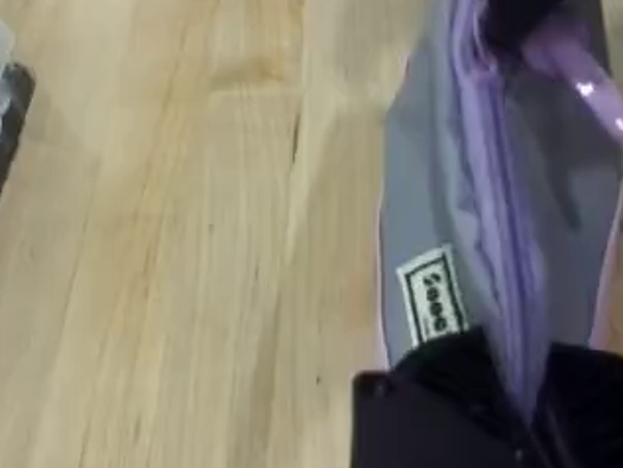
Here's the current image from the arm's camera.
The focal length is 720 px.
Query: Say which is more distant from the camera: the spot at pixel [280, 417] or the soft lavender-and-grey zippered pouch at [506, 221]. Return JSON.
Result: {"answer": "spot at pixel [280, 417]"}
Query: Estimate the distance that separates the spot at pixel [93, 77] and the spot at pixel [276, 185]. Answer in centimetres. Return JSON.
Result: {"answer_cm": 12.3}
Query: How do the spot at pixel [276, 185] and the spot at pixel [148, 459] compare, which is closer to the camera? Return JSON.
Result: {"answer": "spot at pixel [148, 459]"}
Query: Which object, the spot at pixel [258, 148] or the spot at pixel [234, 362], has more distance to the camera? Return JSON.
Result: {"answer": "spot at pixel [258, 148]"}
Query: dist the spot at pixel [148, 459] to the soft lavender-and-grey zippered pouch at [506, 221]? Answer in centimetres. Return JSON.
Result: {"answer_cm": 16.7}
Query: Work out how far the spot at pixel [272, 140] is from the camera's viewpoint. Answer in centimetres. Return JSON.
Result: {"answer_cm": 33.9}
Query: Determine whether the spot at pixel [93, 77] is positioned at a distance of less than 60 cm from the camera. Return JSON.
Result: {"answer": true}
